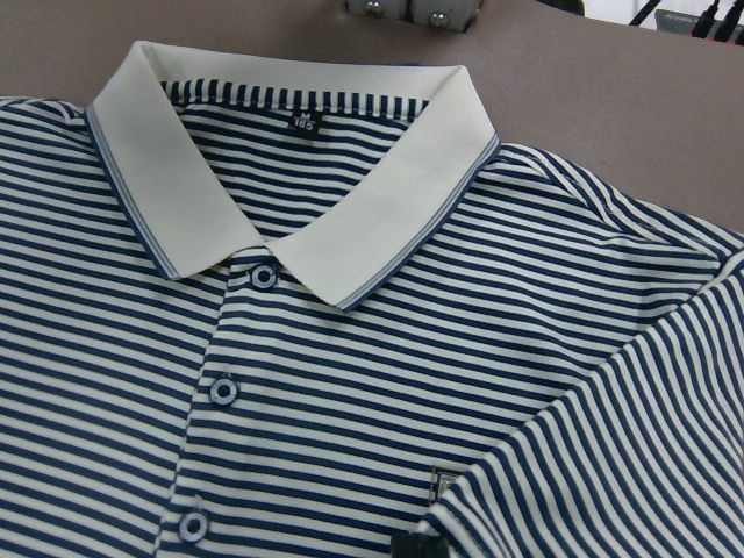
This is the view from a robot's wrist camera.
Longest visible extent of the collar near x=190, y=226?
0.158 m.

